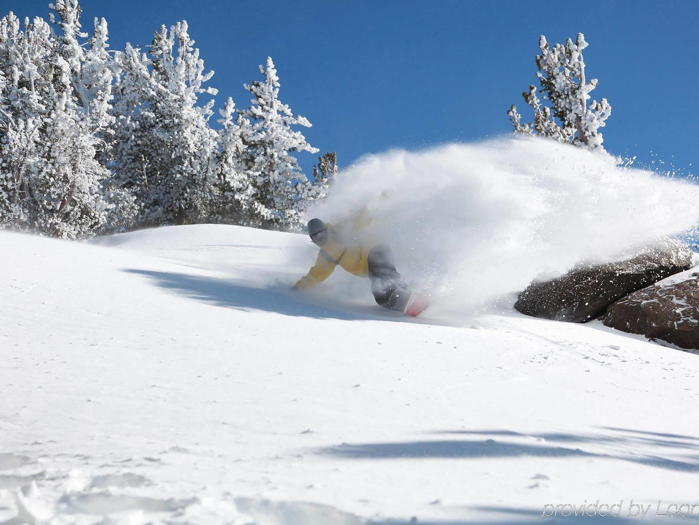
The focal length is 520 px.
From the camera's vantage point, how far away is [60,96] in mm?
20223

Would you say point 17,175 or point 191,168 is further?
point 191,168

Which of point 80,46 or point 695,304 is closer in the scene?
point 695,304

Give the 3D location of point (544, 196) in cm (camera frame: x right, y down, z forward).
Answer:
(258, -87, 679)

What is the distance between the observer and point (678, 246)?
29.1 feet

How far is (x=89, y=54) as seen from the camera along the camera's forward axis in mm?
24903

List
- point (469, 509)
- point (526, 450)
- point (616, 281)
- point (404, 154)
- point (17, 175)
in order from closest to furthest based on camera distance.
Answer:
1. point (469, 509)
2. point (526, 450)
3. point (404, 154)
4. point (616, 281)
5. point (17, 175)

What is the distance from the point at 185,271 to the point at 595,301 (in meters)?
6.20

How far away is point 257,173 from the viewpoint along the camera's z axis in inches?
1069

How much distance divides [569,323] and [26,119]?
1945 centimetres

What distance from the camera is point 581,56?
61.4 feet

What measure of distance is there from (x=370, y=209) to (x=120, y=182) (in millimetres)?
20868

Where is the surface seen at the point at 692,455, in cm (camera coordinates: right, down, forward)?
(142, 80, 212)

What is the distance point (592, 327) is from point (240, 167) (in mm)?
22374

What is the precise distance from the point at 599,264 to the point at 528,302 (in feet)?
4.47

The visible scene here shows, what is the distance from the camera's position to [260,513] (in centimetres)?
139

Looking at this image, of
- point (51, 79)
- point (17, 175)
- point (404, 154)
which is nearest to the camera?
point (404, 154)

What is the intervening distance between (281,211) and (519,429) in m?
25.2

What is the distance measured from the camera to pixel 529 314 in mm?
7873

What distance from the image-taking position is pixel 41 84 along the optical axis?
21.8m

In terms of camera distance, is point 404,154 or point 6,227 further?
point 6,227

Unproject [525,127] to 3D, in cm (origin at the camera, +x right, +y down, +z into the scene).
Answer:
(734, -565, 2149)

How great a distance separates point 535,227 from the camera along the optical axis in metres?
6.55
